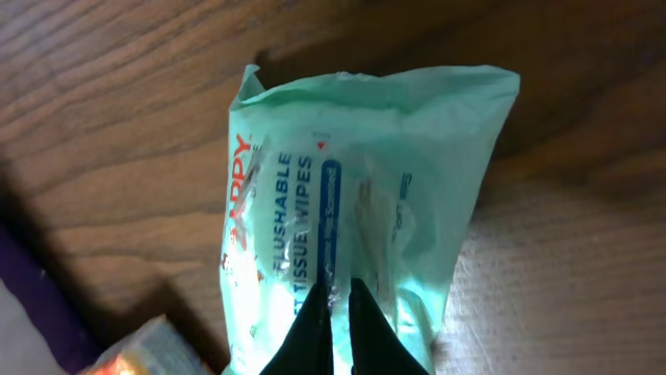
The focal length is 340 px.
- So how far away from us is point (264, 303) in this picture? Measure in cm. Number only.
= 9.1
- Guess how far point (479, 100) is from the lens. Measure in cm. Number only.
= 8.2
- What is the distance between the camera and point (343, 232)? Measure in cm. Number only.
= 8.3
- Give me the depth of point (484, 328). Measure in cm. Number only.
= 11.5
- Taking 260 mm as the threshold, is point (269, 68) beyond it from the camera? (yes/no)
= No
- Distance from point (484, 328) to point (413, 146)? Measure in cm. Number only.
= 7.3
